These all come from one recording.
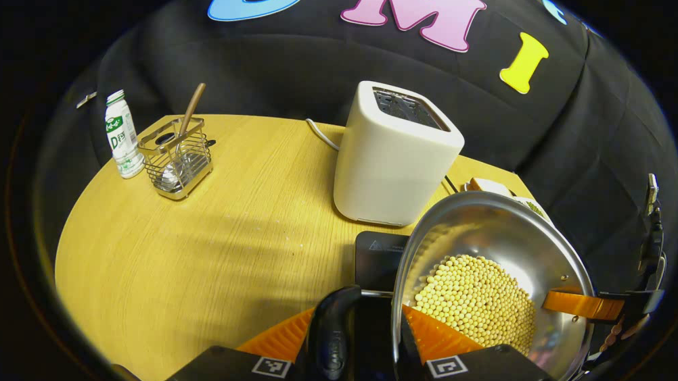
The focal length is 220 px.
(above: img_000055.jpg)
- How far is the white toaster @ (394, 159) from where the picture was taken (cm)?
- 22.2 centimeters.
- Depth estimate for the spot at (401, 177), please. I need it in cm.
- 23.8 centimeters.
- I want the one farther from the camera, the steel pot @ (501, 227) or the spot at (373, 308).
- The steel pot @ (501, 227).
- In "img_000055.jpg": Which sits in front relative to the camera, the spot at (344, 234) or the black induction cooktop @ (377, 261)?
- The black induction cooktop @ (377, 261).
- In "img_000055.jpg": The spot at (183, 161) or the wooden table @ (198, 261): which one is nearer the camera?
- The wooden table @ (198, 261).
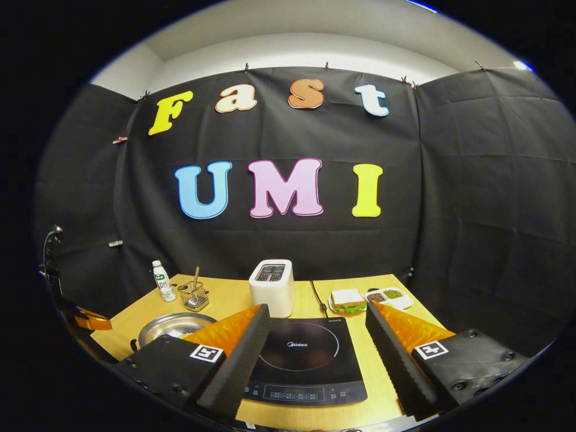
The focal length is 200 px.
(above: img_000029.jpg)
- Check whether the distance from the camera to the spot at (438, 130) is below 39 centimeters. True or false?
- False.
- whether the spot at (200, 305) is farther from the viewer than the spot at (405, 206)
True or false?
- False.
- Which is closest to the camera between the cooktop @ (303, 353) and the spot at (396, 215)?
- The cooktop @ (303, 353).
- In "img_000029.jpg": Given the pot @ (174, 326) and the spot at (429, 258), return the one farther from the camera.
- The spot at (429, 258).
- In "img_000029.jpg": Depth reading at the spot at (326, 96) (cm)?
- 88.2 centimeters.
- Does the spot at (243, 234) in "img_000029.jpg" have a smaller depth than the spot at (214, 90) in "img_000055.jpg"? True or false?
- False.
